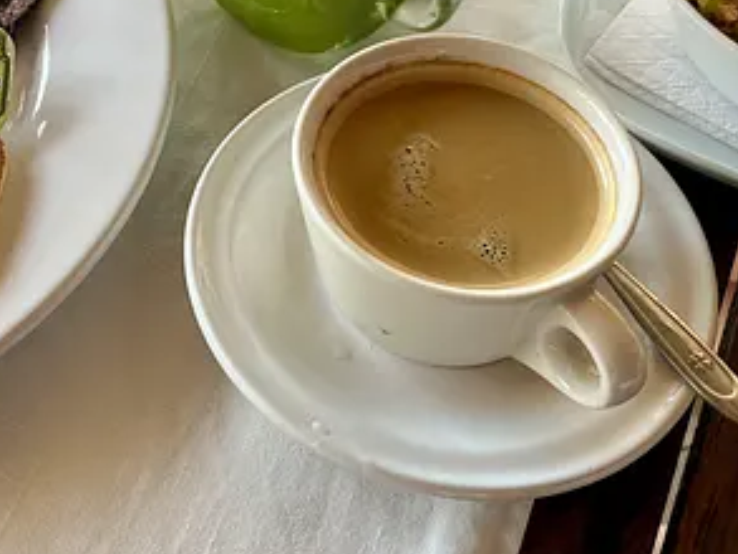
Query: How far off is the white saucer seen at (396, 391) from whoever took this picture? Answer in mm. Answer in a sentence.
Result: It's about 470 mm away.
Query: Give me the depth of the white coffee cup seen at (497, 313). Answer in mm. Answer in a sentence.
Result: It's about 443 mm away.
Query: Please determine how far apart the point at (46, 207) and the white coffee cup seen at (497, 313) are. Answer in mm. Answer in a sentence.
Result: It comes to 139 mm.
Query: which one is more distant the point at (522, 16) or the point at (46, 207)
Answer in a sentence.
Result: I think the point at (522, 16).
